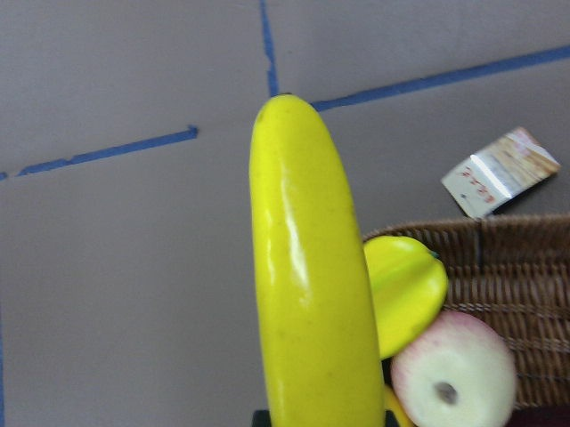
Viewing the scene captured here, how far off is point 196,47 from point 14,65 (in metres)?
0.27

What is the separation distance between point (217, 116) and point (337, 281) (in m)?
0.32

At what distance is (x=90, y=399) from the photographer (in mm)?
453

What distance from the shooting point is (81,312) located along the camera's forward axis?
464mm

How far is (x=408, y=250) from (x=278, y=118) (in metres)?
0.16

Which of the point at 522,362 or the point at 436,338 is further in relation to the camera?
the point at 522,362

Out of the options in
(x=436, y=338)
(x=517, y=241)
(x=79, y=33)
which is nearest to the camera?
(x=436, y=338)

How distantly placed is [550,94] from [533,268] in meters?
0.13

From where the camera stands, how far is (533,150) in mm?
310

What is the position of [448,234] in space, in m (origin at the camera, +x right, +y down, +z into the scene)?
(0.117, 0.016, 0.296)

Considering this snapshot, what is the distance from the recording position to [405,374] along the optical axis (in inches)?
10.61

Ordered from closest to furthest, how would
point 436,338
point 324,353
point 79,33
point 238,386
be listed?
point 324,353 → point 436,338 → point 238,386 → point 79,33

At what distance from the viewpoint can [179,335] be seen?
0.42m

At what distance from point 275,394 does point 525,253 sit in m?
0.24

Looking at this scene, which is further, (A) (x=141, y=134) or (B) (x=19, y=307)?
(B) (x=19, y=307)

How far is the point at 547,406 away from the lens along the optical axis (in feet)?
0.96

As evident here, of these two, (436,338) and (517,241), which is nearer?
(436,338)

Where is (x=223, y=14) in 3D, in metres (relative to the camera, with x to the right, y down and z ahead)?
(-0.064, -0.200, 0.417)

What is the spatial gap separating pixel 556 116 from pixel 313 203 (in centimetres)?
27.4

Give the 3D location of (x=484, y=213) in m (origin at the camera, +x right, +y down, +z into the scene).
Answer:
(0.150, 0.001, 0.312)

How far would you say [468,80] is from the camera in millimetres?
334

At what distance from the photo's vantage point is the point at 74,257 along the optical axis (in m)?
0.47

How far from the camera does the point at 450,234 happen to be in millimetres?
295
